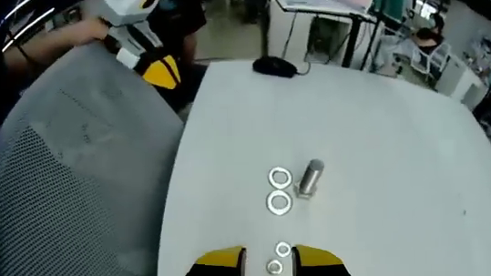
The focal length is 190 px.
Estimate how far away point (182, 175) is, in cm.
28.3
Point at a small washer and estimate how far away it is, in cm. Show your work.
Position in the image: (276, 170)
Endpoints: (269, 172), (291, 183)
Apparent span = √((291 - 269)² + (183 - 172)²) = 25 px
True span ≈ 3.7 cm
Distance = focal length × true span / apparent span = 190 × 3.7 / 25 = 28.1 cm
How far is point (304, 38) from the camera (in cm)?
182.5
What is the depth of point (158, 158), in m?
0.292
